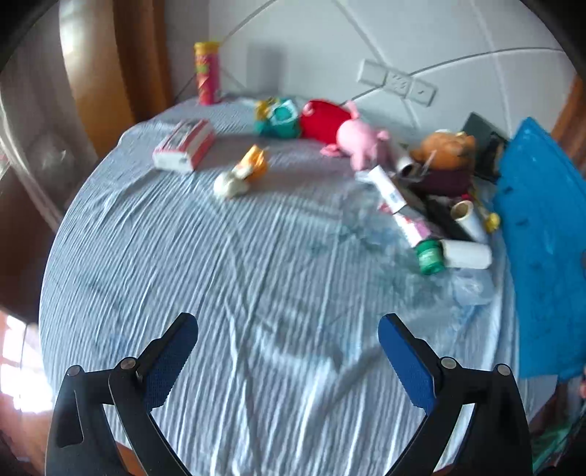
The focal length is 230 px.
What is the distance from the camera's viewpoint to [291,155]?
42.2 centimetres

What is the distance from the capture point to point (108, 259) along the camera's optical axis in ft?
0.888

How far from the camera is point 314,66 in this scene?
20.31 inches

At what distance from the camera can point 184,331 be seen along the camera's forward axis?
0.309 ft

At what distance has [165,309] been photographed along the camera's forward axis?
25.0 cm

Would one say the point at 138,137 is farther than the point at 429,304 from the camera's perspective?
Yes

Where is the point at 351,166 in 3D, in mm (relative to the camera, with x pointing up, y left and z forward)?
(168, -125, 424)

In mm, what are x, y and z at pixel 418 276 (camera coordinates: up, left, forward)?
(-42, -200, 308)

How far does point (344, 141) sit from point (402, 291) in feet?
0.933

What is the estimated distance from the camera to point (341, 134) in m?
0.381

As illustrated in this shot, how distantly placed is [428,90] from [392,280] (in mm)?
661

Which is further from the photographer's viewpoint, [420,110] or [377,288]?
[420,110]

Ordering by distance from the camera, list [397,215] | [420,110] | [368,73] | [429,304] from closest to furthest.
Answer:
[429,304] → [397,215] → [368,73] → [420,110]

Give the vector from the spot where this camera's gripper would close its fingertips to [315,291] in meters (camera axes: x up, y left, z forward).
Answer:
(-0.019, -0.034, 0.153)

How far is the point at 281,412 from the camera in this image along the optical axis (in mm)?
204

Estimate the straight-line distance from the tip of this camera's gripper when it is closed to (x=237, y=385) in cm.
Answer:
15.6

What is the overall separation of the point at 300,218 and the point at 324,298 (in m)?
0.127

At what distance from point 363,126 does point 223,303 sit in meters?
0.376

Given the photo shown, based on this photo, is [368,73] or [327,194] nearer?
[327,194]

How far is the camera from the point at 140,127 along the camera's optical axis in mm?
453

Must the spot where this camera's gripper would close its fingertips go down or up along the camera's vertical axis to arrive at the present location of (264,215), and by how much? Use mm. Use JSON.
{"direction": "up", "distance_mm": 86}

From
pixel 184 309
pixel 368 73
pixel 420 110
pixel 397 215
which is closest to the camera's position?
pixel 184 309

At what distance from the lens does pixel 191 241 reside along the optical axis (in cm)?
30.3

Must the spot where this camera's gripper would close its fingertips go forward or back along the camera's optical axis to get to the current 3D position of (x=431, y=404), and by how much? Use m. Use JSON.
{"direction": "back", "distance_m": 0.078}

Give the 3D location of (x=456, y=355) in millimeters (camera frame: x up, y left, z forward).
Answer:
(-161, -252, 244)

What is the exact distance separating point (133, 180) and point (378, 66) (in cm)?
72.0

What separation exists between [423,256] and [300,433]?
298 millimetres
